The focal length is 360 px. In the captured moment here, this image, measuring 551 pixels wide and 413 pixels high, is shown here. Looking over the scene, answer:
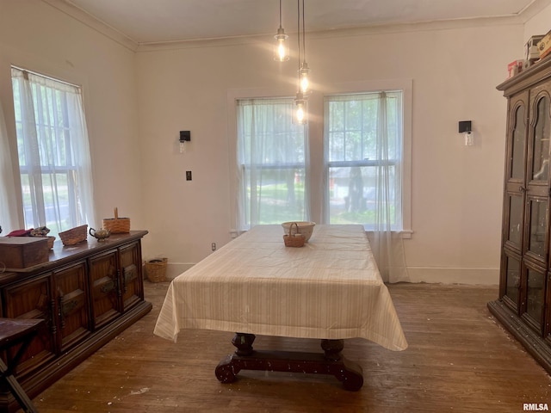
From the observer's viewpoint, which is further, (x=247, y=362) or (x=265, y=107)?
(x=265, y=107)

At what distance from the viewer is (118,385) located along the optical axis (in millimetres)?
2197

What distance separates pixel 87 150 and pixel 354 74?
2857 mm

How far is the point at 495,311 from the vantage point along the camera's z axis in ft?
9.94

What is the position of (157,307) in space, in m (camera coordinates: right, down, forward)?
(-1.15, 0.99, 3.49)

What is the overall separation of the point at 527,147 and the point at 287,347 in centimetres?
230

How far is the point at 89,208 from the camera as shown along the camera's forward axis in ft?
11.3

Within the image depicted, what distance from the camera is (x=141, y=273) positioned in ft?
11.0

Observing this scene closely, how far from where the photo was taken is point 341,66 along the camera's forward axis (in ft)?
12.9

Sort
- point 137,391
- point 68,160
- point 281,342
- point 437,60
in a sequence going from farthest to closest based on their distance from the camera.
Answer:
point 437,60 → point 68,160 → point 281,342 → point 137,391

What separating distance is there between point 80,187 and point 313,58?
2.77 meters

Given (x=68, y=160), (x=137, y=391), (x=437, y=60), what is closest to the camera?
(x=137, y=391)

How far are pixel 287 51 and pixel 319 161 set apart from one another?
50.2 inches

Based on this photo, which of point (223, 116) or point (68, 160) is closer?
point (68, 160)

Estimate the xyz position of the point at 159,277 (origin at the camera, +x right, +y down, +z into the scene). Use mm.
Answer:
(-1385, 850, 4262)

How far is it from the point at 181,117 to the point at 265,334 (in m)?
3.21

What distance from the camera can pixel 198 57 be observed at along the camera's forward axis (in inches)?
164

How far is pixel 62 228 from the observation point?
10.2 feet

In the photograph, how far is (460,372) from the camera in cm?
224

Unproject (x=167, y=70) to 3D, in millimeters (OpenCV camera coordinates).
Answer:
(-1285, -1623, 4238)

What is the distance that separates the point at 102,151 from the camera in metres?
3.66

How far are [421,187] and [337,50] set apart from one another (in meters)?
1.78

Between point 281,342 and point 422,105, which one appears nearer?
point 281,342
